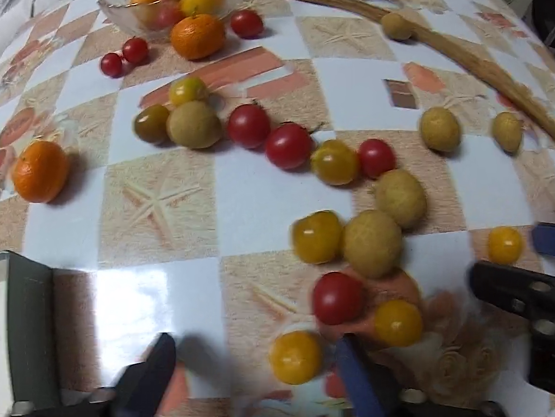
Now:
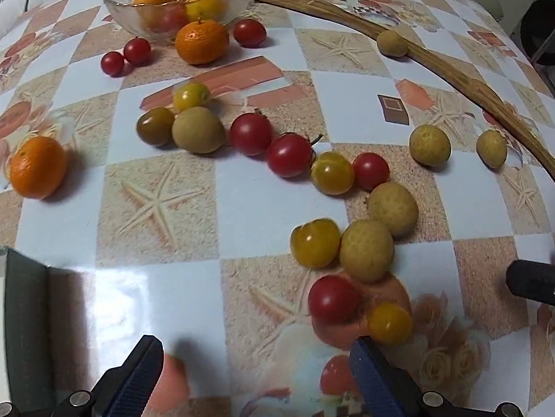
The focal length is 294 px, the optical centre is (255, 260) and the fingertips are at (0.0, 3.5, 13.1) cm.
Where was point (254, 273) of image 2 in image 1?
[255, 270]
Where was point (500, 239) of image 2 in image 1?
[518, 228]
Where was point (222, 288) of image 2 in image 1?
[221, 287]
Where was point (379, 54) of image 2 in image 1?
[384, 38]
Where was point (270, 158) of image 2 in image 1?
[268, 150]
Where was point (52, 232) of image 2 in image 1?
[56, 234]
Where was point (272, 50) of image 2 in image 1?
[272, 40]
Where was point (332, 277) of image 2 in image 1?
[336, 272]
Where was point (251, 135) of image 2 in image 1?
[248, 127]
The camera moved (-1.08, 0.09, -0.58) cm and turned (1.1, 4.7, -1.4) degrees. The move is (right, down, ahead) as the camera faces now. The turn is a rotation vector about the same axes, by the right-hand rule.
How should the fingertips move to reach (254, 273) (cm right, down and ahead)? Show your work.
Match in image 1: (255, 270)
Lens distortion: small
With the camera's turn undone = (255, 270) rotated by (-1.1, -4.7, 1.4) degrees = (231, 275)
Disparity in x = 231 - 254 = -23 px
Pixels from centre = 231 - 255 = -24 px
Depth = (focal length · move right - pixels from centre · move ahead) / disparity = (294 · (-1.08) - (-24) · (-0.58)) / (-23) = (-317.52 - 13.92) / (-23) = -331.44 / (-23) = 14.4 cm
Right of the camera = (x - centre x) · depth / focal length = (254 - 255) · 14.4 / 294 = 0.0 cm
Down from the camera = (y - centre y) · depth / focal length = (273 - 260) · 14.4 / 294 = 0.6 cm
From the fingertips = (right, down, depth) - fingertips = (0.0, 0.6, 14.4) - (0.0, 3.5, 13.1) = (0.0, -2.9, 1.3) cm
Would closing now pinch that exact spot? no
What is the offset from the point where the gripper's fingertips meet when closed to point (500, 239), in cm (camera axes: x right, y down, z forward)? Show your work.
Match in image 1: (518, 228)
Lens distortion: too large to triangulate
Depth ≈ 14.5 cm
Right of the camera ≈ 16.3 cm
Down from the camera ≈ -1.4 cm
From the fingertips = (right, down, depth) - fingertips = (16.3, -1.4, 14.5) - (0.0, 3.5, 13.1) = (16.3, -4.9, 1.4) cm
Would closing now pinch that exact spot? no
